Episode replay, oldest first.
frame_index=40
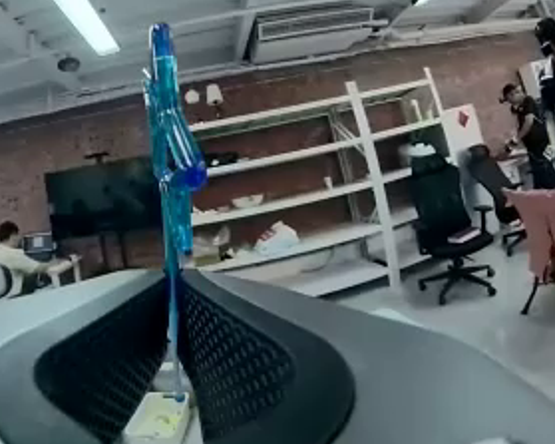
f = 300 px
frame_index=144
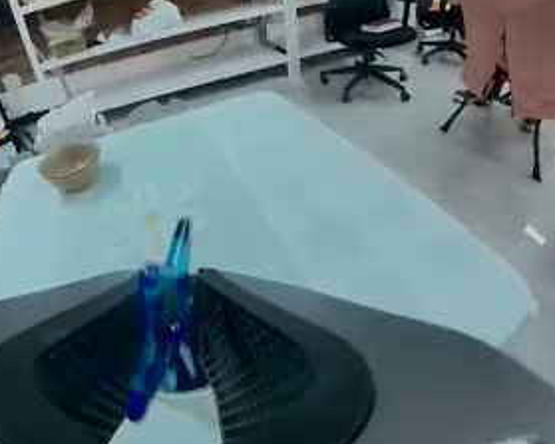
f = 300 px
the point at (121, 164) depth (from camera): 48 centimeters
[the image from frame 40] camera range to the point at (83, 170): 247 centimeters
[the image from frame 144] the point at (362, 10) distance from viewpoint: 182 centimeters
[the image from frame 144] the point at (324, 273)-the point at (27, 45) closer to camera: the point at (324, 273)
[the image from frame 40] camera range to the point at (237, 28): 258 centimeters
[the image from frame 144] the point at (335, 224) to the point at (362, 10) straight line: 211 centimeters
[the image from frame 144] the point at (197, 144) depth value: 51 centimeters
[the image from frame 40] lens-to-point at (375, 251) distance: 358 centimeters
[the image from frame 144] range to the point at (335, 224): 38 centimeters
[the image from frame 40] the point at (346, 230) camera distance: 319 centimeters
